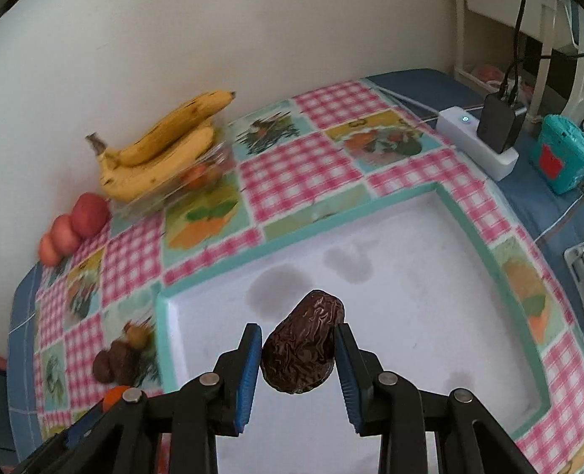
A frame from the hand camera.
What's the length of the vector from pixel x=100, y=359 to pixel x=440, y=169?
a) 444 mm
b) 1171 mm
c) 721 mm

a

depth from camera for pixel x=100, y=359
a) 211 mm
b) 381 mm
c) 690 mm

a

Let me know the depth of pixel x=194, y=246.
a) 276 mm
b) 150 mm

a

quick check: pixel x=443, y=197 or pixel x=298, y=97 closer to cam?
a) pixel x=443, y=197
b) pixel x=298, y=97

a

